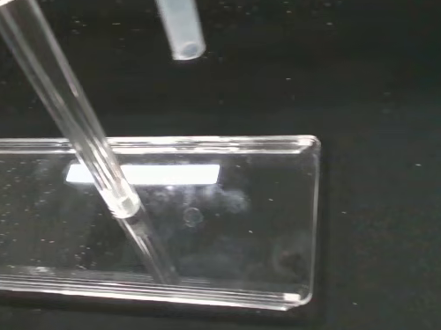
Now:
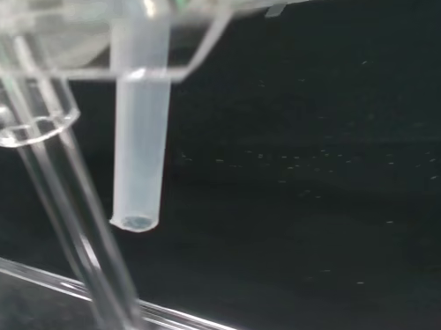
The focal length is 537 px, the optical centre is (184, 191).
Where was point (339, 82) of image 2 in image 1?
out of view
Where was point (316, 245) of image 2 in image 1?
[217, 114]
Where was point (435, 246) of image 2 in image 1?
[325, 103]
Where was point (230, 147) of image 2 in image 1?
[122, 5]
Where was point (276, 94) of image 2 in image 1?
out of view
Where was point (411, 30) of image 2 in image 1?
out of view
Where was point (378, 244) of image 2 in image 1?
[275, 106]
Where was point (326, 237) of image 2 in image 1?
[226, 103]
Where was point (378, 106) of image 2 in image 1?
out of view
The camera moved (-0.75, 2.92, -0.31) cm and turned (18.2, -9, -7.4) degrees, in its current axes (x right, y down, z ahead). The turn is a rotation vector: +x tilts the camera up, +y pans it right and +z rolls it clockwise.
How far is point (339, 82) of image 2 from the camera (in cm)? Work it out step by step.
Same point in image 1: out of view, so can't triangulate
Estimated depth ≈ 47.6 cm
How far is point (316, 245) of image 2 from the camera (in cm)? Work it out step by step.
Same point in image 1: (217, 114)
Lens distortion: small
Corrected for the turn = (217, 114) rotated by (-18.2, 9, 7.4) degrees = (303, 297)
Parallax in y = 297 - 245 = 52 px
Pixels from centre = 297 - 191 = 106 px
Depth = (focal length · move down - pixels from centre · move ahead) / parallax = (537 · 2.92 - 106 · (-0.31)) / 52 = (1568.04 - (-32.86)) / 52 = 1600.9 / 52 = 30.8 cm
